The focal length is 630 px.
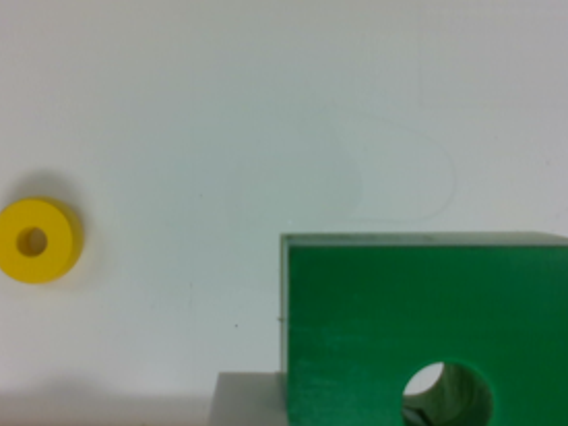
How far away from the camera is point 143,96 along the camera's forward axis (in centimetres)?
36.0

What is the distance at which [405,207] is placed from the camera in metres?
0.366

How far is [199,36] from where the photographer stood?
1.186 feet

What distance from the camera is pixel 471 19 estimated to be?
1.211 feet

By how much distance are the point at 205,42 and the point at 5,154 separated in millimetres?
129

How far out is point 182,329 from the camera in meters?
0.359

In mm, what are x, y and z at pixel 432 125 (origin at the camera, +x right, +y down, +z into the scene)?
(85, -50, 367)

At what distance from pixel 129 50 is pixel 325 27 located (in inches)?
4.41

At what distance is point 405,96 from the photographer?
36.7 cm

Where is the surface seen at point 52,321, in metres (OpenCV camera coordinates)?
(-0.131, 0.061, 0.356)

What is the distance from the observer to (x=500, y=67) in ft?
1.213

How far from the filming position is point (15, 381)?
1.166 ft

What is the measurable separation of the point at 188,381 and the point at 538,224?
21.9 cm

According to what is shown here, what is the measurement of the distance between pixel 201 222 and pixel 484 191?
6.43 inches

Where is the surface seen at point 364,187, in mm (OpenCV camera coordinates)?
(46, -15, 365)

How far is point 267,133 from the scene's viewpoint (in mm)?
363

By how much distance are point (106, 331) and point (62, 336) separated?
2.4 centimetres
